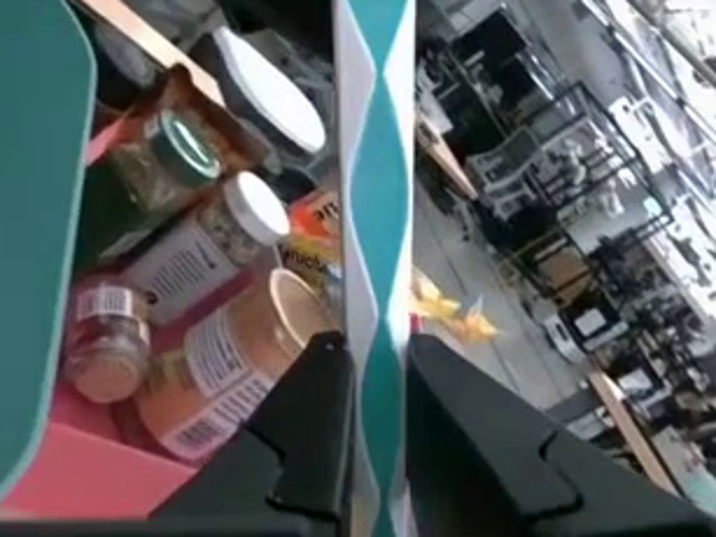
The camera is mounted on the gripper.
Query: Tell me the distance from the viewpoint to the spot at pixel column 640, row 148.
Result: ~5005 millimetres
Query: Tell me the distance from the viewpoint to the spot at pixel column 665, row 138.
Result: ~4947 millimetres
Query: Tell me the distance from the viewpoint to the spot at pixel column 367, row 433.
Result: ~104 millimetres
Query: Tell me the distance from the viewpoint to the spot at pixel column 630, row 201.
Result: ~5088 millimetres
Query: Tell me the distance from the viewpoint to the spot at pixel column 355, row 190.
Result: ~107 millimetres
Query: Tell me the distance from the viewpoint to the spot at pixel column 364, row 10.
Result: ~112 millimetres
